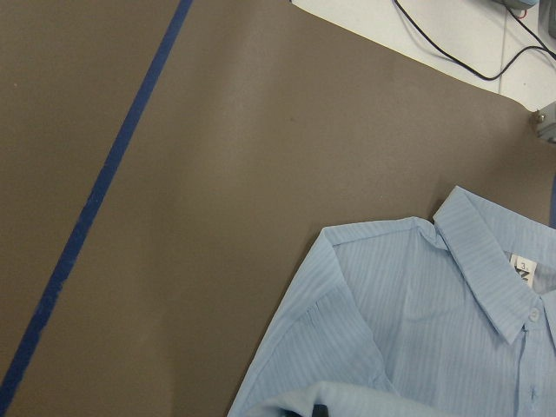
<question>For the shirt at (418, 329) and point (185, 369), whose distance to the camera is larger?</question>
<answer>Measured from the camera, the farther of the shirt at (418, 329) and point (185, 369) is the shirt at (418, 329).</answer>
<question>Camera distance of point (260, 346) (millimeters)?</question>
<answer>The distance between the lens and point (260, 346) is 289 mm.</answer>
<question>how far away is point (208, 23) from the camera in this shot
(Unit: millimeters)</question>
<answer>The distance from the camera to point (208, 23) is 351 mm.</answer>
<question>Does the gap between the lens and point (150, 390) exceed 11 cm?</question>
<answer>Yep.</answer>
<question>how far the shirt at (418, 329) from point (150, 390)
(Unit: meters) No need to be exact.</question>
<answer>Going straight from the shirt at (418, 329) to point (150, 390) covers 0.21 m.</answer>
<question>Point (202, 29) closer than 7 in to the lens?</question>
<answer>Nope.</answer>
